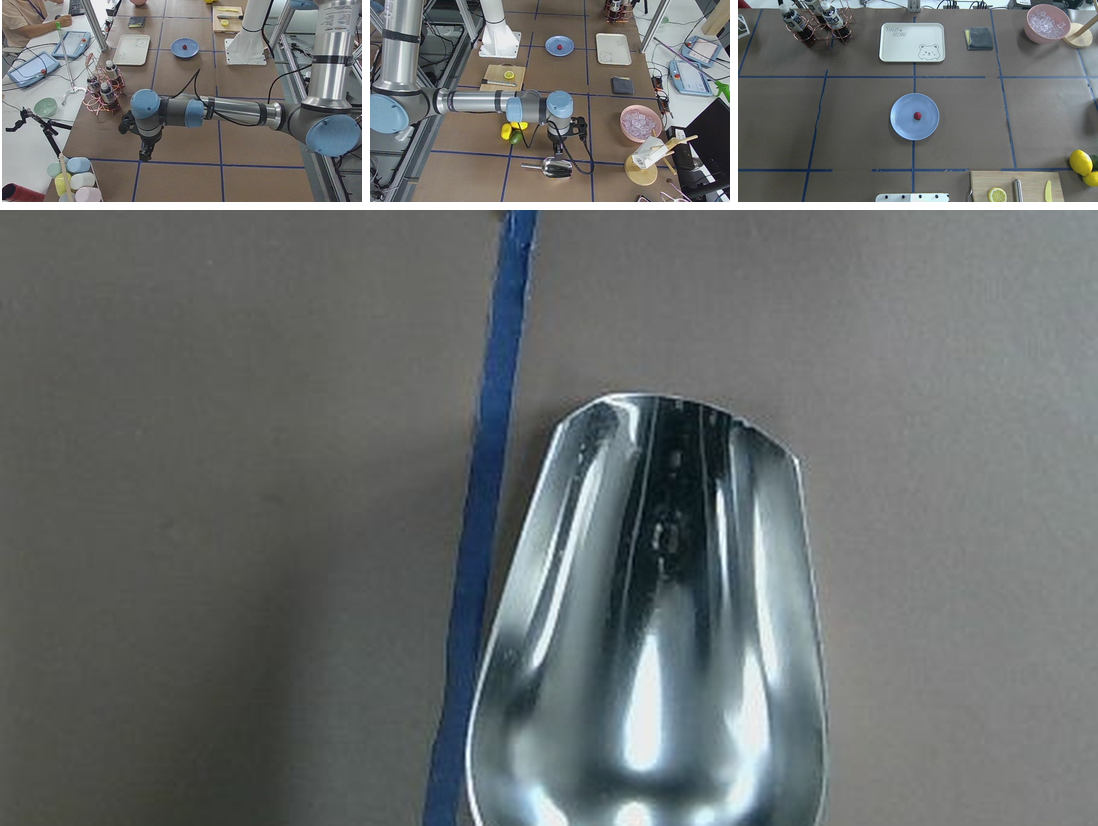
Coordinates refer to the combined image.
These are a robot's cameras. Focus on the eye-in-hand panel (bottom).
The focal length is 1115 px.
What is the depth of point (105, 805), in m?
0.33
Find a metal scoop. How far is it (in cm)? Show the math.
Location: (655, 663)
Edge pixels: (485, 644), (827, 720)
Size in pixels = √((827 - 485)² + (720 - 644)²) = 350 px
Actual size ≈ 9.9 cm
Distance from the camera = focal length · actual size / size in pixels = 1115 · 9.9 / 350 = 31.5 cm
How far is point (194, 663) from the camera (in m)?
0.33
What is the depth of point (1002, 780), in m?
0.34
